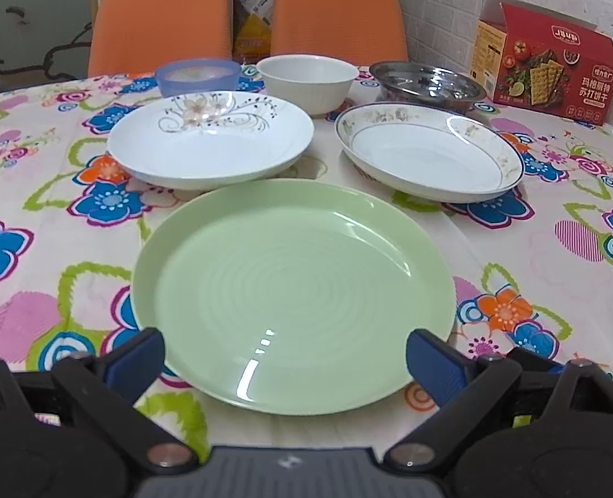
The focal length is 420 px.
Operator: State how much farther from the camera the steel dish seen at [428, 82] is than the white flower-patterned plate seen at [211, 137]. (in centimetres) Roughly is fine. Return JSON.
Robot: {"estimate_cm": 10}
Operator: I need to know which is nearer the camera, point [273, 349] or the green plate seen at [292, 292]. Return JSON.
Robot: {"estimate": "point [273, 349]"}
Operator: Does the red cracker box seen at [551, 65] appear deeper in the image than the gold-rimmed deep plate seen at [428, 154]? Return JSON.
Robot: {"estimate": true}
Operator: How far is point [107, 327] from me, looking through this camera? (in centimetres) Roughly is fine. Return JSON.
Robot: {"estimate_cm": 21}
Operator: Let me check the distance from the green plate seen at [292, 292] to point [107, 327]. (in centimetres) Roughly is fine. Return JSON.
Robot: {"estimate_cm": 11}
Operator: what is distance between the gold-rimmed deep plate seen at [428, 154] and the red cracker box seen at [551, 65]
(in centimetres) Roughly is fine. Return JSON.
Robot: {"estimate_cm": 33}
Operator: depth of point [564, 76]
(in centimetres) Roughly is fine. Return JSON.
Robot: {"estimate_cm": 50}
Operator: From the camera's viewpoint, is point [229, 400] closer in than point [283, 75]? Return JSON.
Robot: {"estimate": true}
